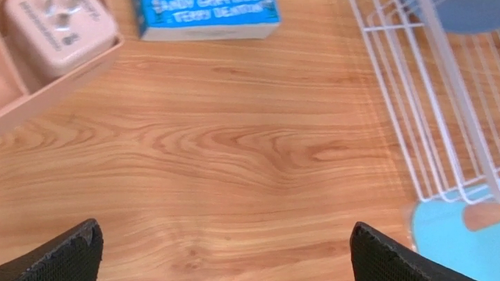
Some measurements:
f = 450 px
Input: If this picture were projected onto a screen, which side would the white plug be on for the audience in front: left or right?
Output: left
Input: If I crop the image to keep only what lies right of the gripper, will the white plug still be in the crop?
Output: no
